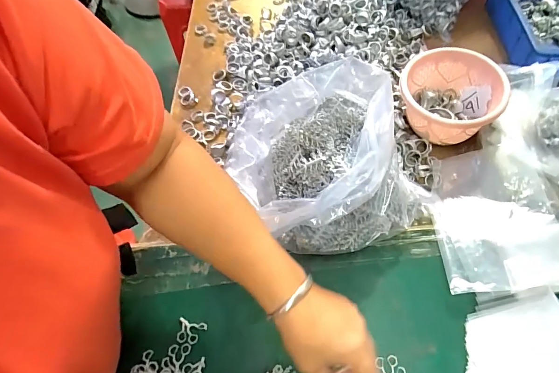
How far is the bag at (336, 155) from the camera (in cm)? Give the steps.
Edge pixels: (296, 76), (359, 250)
Actual size: about 22.8 cm
Apparent size = sqrt((359 - 296)^2 + (250 - 76)^2) = 185 px
Focal length: about 330 px
Depth = focal length * actual size / apparent size = 330 * 22.8 / 185 = 40.7 cm
